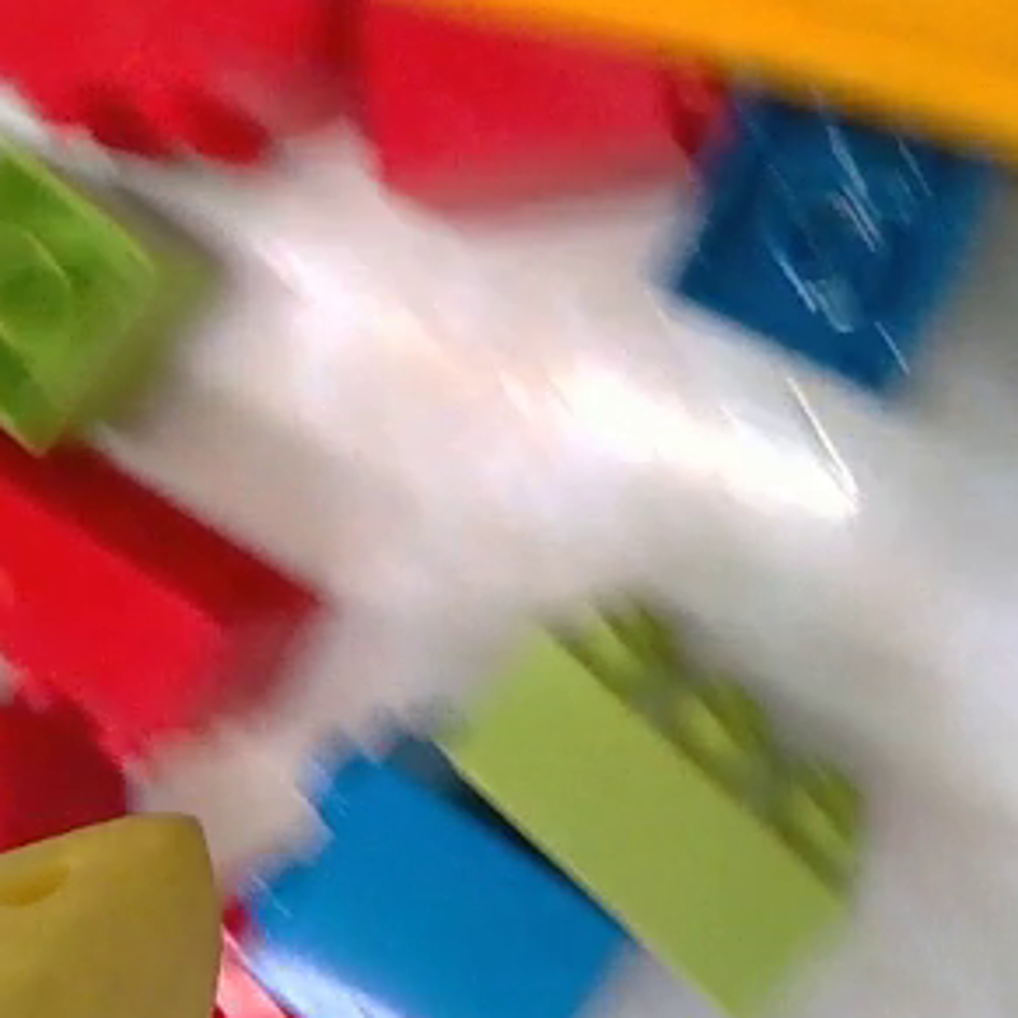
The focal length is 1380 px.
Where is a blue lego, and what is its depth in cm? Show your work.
Pixel: (834, 229)
Edge pixels: (707, 194), (950, 284)
Size in the image = √((950 − 707)² + (284 − 194)²) = 259 px
Real size ≈ 3.1 cm
Distance from the camera = focal length × real size ÷ size in the image = 1380 × 3.1 ÷ 259 = 16.5 cm
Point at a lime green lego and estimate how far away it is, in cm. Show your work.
Pixel: (634, 767)
Edge pixels: (515, 663), (828, 932)
Size in the image = √((828 − 515)² + (932 − 663)²) = 413 px
Real size ≈ 4.6 cm
Distance from the camera = focal length × real size ÷ size in the image = 1380 × 4.6 ÷ 413 = 15.4 cm
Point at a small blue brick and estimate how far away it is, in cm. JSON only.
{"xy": [425, 942], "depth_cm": 16.0}
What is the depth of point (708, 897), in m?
0.154
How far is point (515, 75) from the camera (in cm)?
16.6
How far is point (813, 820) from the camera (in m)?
0.158
